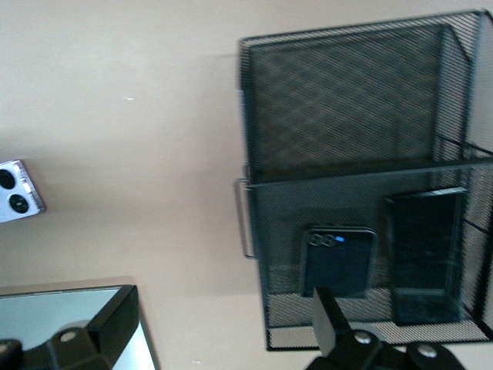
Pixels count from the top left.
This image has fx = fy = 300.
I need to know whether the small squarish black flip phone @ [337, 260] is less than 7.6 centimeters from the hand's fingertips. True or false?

false

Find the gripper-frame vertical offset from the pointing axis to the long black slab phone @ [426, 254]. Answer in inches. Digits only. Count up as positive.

-1.0

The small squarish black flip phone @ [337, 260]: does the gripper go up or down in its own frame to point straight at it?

down

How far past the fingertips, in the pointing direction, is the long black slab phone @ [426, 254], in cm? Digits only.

13.4

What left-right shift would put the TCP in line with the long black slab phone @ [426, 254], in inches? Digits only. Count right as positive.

7.6

